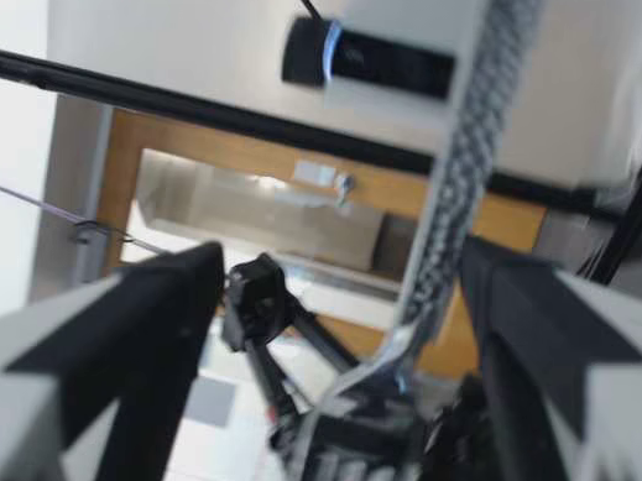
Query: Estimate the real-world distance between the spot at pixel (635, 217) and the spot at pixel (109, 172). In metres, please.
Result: about 3.88 metres
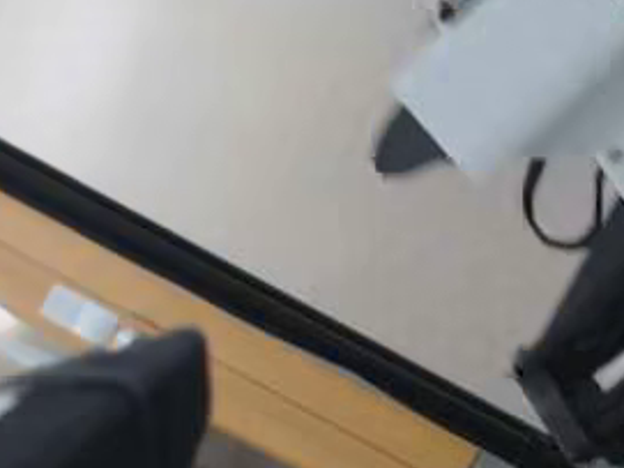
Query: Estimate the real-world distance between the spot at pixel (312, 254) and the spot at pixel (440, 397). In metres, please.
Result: about 0.12 metres
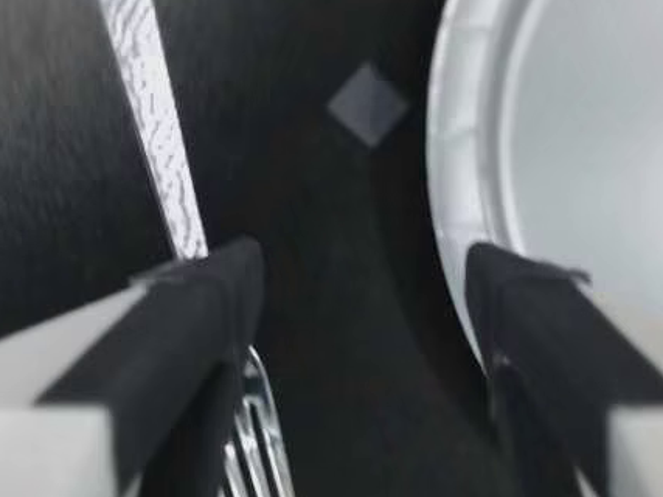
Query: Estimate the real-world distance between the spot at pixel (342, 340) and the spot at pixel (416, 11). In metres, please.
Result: about 0.10 metres
